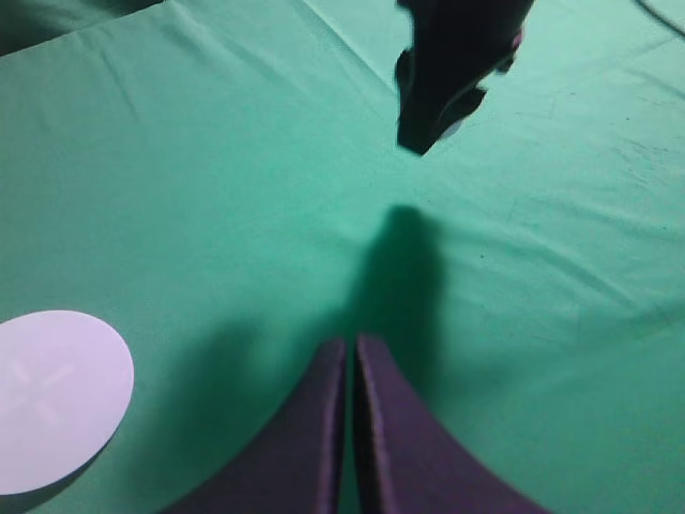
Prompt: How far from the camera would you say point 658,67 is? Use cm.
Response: 51.7 cm.

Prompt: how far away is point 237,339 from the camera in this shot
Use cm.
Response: 36.2 cm or so.

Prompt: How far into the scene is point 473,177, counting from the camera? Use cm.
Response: 44.2 cm from the camera.

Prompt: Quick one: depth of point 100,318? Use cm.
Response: 37.7 cm from the camera.

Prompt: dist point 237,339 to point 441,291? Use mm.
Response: Looks like 148 mm.

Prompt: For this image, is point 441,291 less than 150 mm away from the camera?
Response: no

